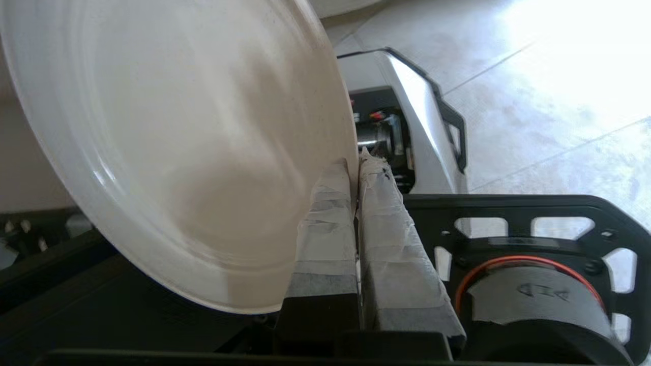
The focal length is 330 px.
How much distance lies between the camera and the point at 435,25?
95.8 cm

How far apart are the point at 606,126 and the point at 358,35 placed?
2.500ft

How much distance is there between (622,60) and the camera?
840mm

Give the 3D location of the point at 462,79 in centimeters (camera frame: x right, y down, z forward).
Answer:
(40.6, -31.7, 98.6)

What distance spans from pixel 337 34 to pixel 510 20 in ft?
1.660

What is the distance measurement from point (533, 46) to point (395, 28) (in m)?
0.388

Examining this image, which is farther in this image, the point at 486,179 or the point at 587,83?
the point at 486,179

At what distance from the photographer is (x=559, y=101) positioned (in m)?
0.917

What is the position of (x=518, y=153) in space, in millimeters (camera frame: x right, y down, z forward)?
(589, -95, 1007)

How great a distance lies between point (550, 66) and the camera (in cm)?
89.6

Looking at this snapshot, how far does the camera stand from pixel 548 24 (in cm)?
86.2

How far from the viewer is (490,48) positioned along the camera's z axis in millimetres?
930

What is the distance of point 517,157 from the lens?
3.326ft

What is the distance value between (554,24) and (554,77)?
0.450 feet

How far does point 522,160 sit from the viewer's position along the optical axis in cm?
101.1

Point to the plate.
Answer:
(178, 142)
